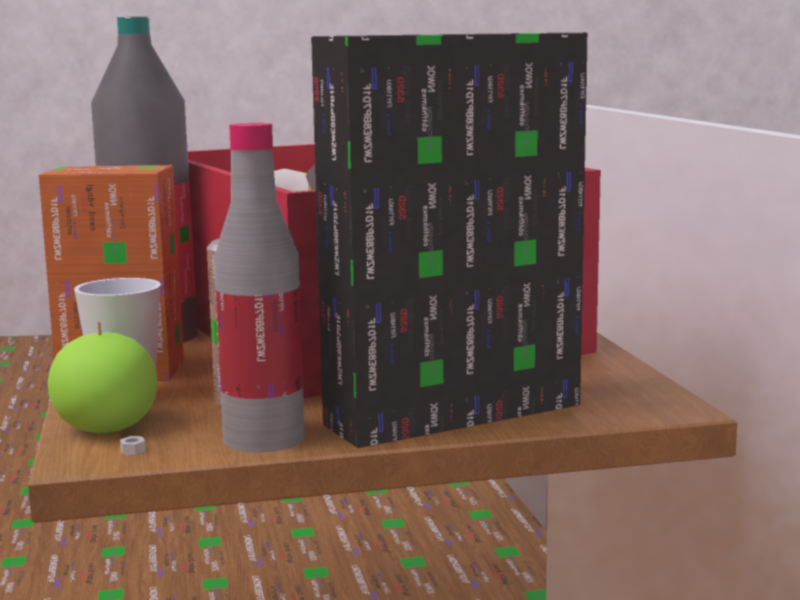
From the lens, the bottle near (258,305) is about 81.3 centimetres away.
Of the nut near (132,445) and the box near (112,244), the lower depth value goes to the nut.
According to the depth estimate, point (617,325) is 154.7 centimetres from the camera.
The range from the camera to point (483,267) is 86.3 centimetres.
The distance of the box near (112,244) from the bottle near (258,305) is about 23.4 centimetres.
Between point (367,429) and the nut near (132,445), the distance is 16.8 centimetres.
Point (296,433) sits 84.9 centimetres from the camera.
